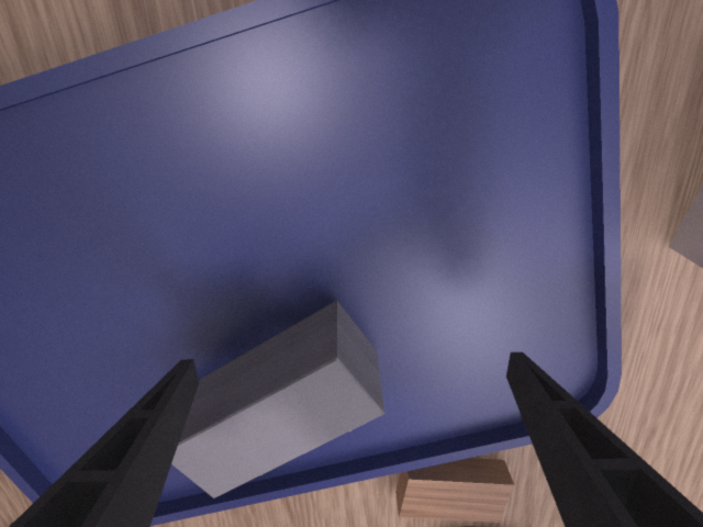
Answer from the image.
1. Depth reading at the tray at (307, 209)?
approx. 137 millimeters
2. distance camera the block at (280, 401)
approx. 130 millimeters
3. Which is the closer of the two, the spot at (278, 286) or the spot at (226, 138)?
the spot at (226, 138)
